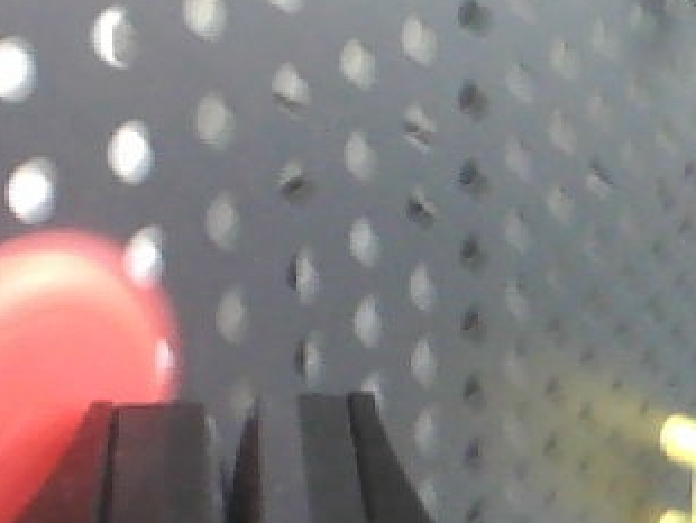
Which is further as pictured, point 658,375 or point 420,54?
point 658,375

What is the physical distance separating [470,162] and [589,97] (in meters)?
0.044

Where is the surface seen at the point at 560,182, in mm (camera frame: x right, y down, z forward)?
(44, -17, 238)

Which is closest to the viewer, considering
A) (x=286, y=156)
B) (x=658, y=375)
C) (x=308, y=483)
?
(x=308, y=483)

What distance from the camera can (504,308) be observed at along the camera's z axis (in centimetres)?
23.2

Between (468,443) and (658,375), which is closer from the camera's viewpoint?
(468,443)

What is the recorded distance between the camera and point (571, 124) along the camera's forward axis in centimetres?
23.6

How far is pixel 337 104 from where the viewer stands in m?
0.178

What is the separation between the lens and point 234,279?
0.169m

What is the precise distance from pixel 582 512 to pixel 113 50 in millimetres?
190

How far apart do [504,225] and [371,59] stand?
0.056 metres

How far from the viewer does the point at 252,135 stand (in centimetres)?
16.4

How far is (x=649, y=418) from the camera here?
30.3 cm

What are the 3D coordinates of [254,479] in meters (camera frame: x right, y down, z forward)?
(-0.008, 0.018, 0.095)

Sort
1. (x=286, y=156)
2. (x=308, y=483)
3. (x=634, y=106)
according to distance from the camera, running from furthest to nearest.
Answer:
(x=634, y=106) > (x=286, y=156) > (x=308, y=483)

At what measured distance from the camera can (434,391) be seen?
8.65 inches

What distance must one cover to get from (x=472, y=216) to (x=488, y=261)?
12 millimetres

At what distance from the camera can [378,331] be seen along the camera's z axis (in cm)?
19.9

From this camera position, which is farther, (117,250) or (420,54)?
(420,54)

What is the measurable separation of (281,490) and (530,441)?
17.1 centimetres

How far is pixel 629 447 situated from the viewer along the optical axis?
0.978ft

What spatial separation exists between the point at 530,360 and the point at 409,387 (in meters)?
0.045

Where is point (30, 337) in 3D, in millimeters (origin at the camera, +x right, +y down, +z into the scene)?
(-35, 9, 122)
